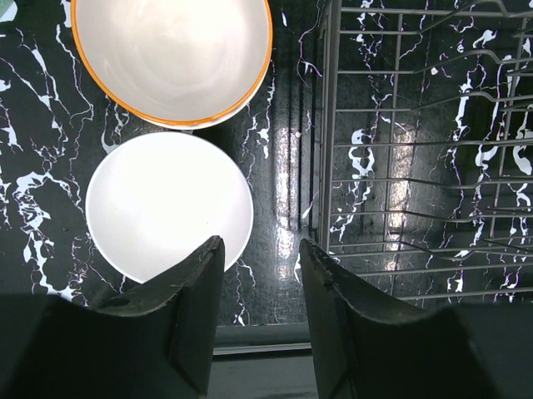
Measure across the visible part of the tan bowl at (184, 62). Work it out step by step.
Real size ≈ 10.6 cm
Edges: (84, 64), (268, 64)
Size in pixels = 268 - 84 = 184 px
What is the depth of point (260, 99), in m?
0.281
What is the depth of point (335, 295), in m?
0.084
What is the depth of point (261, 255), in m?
0.318
